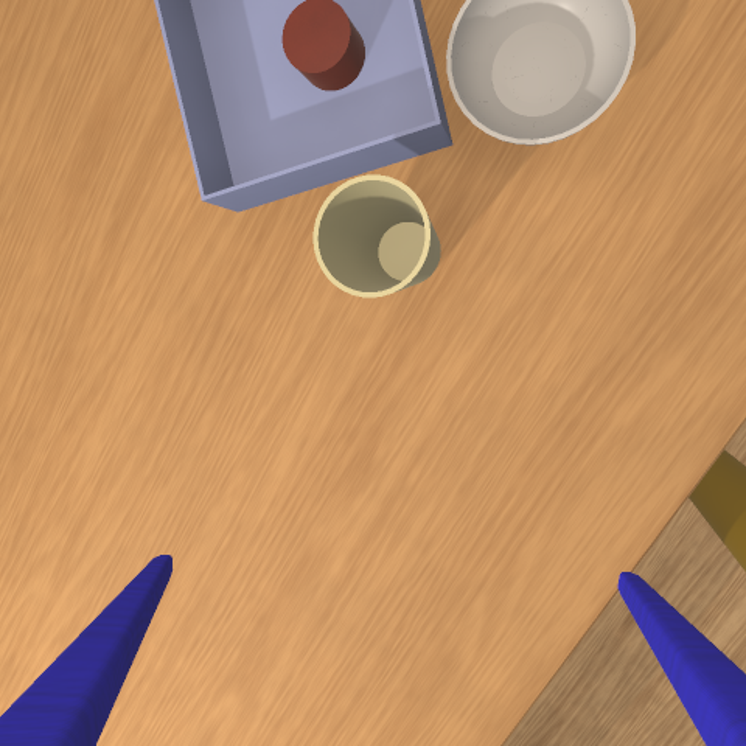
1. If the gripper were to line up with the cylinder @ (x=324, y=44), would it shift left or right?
left
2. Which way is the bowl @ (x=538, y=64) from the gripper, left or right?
right
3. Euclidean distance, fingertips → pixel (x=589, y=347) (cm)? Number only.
36.9
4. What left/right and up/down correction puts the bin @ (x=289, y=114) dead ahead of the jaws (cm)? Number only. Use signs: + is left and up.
6.0, 10.8
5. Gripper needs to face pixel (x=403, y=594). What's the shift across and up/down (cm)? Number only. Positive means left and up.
-2.6, -24.2
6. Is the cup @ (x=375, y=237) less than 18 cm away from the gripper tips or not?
No.
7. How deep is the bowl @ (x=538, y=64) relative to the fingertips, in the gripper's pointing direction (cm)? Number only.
37.8
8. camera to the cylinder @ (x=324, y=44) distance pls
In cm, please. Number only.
43.9
